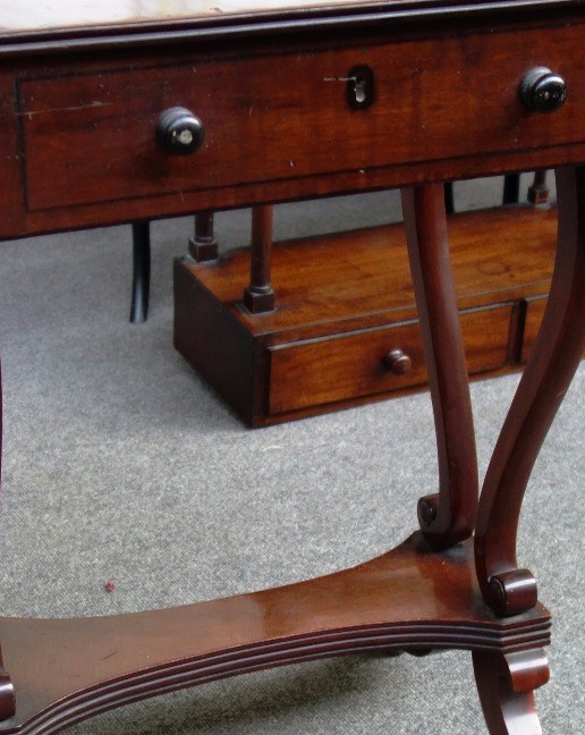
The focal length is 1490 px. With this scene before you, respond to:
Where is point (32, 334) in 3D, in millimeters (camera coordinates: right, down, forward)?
(-462, -59, 2647)

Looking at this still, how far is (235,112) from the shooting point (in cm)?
111

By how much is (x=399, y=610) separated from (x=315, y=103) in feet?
2.09

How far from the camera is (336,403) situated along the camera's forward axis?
7.91 ft

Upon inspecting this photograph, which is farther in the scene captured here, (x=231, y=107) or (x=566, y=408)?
(x=566, y=408)

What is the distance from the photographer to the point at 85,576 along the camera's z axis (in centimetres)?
197

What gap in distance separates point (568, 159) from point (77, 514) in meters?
1.10

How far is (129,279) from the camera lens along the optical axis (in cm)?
287

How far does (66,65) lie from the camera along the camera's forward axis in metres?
1.04

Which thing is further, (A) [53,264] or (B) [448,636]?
(A) [53,264]

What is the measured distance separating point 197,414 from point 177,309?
0.80 ft

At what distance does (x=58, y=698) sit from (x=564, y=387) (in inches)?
22.6

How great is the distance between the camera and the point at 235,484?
7.19 ft

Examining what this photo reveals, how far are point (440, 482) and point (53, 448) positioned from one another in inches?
31.5

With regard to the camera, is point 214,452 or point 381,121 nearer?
point 381,121

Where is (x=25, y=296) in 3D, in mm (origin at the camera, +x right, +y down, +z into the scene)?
(-499, -132, 2790)

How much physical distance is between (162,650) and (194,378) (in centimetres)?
103

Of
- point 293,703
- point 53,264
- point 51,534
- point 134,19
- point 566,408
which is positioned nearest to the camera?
point 134,19

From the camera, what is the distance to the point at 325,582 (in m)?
1.63

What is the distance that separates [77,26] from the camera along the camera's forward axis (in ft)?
3.40

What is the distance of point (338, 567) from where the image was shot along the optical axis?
200 cm

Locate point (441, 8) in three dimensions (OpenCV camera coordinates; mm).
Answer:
(111, -266, 1127)

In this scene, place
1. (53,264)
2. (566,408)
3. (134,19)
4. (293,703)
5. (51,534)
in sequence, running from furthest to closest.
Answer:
(53,264) > (566,408) > (51,534) > (293,703) > (134,19)
